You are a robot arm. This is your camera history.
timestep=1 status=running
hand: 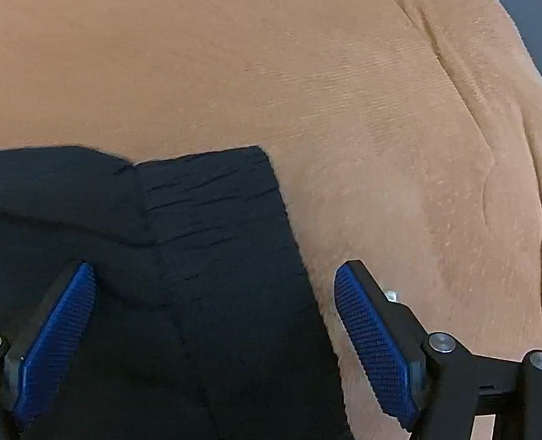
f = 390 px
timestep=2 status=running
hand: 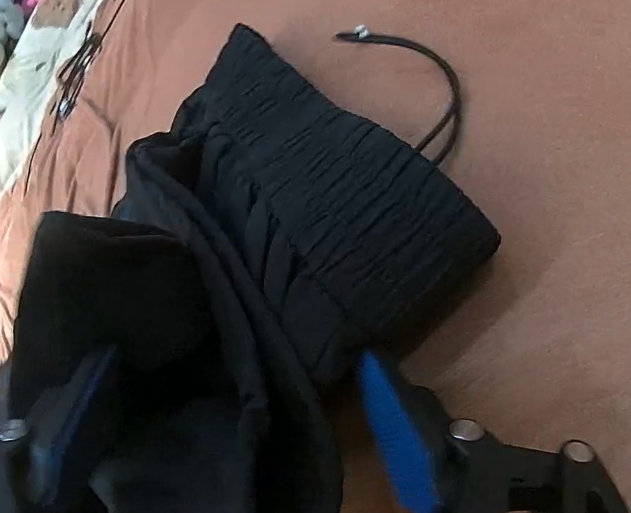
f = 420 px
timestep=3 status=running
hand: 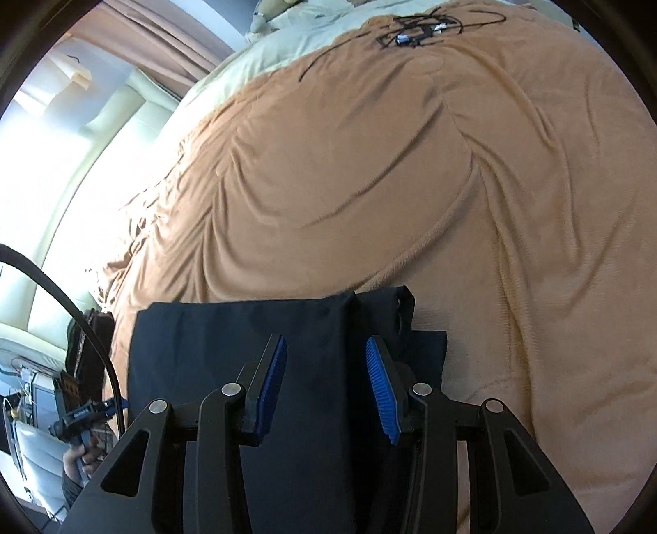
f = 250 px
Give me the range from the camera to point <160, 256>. ~432mm
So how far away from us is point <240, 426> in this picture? ~64mm
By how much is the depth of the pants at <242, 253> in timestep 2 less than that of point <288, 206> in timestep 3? 121mm
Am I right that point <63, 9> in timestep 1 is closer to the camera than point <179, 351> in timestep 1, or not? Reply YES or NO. NO
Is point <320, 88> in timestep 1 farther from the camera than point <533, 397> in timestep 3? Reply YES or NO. YES
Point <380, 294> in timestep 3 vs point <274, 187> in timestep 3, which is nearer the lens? point <380, 294> in timestep 3
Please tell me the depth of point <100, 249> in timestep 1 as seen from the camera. ~112mm
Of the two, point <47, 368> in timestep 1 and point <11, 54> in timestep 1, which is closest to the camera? point <47, 368> in timestep 1
